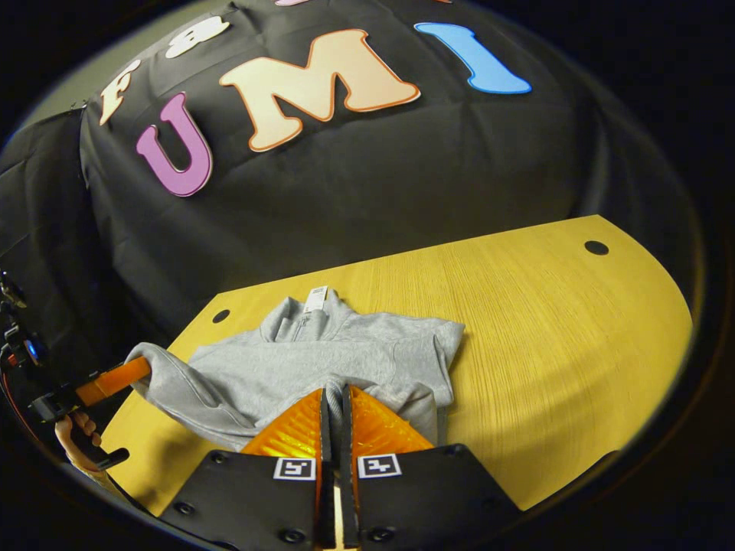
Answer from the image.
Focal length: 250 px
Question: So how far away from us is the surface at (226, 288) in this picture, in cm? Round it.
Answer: 68cm

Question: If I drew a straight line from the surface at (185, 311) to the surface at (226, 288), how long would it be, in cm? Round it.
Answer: 28cm

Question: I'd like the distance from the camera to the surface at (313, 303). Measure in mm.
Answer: 471mm

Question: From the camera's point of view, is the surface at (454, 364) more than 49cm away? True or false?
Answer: false

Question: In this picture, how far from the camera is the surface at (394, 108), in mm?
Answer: 364mm

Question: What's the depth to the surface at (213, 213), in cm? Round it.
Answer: 53cm

